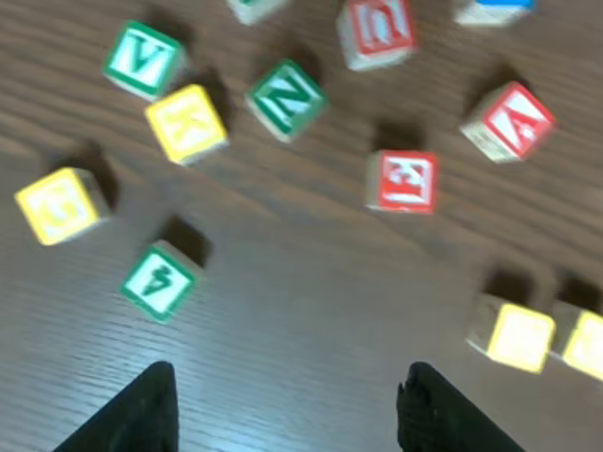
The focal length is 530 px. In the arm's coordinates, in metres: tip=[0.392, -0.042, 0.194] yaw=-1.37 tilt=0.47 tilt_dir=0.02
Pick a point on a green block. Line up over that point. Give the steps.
Green block: pixel (286, 100)
Going straight down, the gripper lands at: (248, 269)
Gap right in the image ≈ 0.017 m
Gap up in the image ≈ 0.088 m
Image right, in the arm's axes = (cos(yaw), sin(yaw)) = (cos(-1.37), sin(-1.37)) = (0.199, -0.980)
Image up, in the arm's axes = (-sin(yaw), cos(yaw)) = (0.980, 0.199)
Move = gap right · image right + gap up · image up = 0.017 · (0.199, -0.980) + 0.088 · (0.980, 0.199) = (0.090, 0.001) m
Goal = tip + move = (0.392, -0.042) + (0.090, 0.001) = (0.482, -0.041) m
Length of the move = √(0.090² + 0.001²) = 0.090 m
Lined up before moving (within 0.02 m)? 0.090 ≥ 0.02, so no
